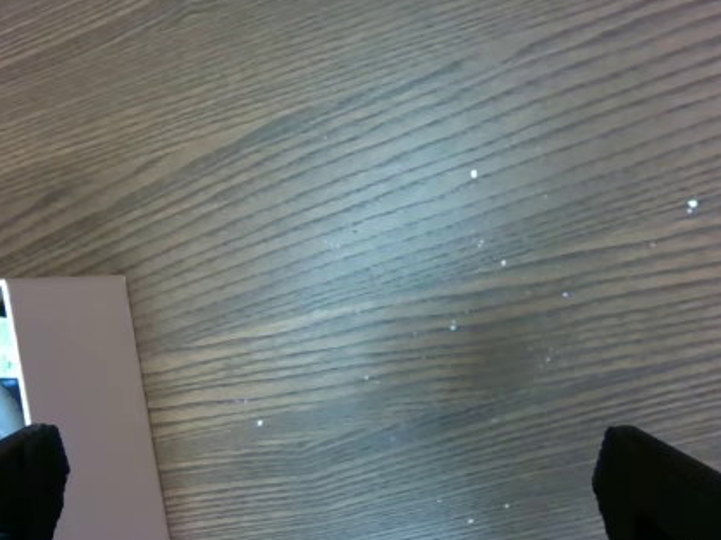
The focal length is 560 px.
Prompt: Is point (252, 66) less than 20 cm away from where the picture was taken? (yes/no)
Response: No.

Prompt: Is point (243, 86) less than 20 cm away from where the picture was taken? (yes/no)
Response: No.

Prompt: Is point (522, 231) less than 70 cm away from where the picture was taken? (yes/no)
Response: Yes.

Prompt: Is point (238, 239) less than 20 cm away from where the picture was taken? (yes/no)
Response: No.

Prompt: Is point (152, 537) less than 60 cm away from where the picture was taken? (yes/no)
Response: Yes.

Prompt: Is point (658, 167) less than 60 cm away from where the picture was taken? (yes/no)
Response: Yes.

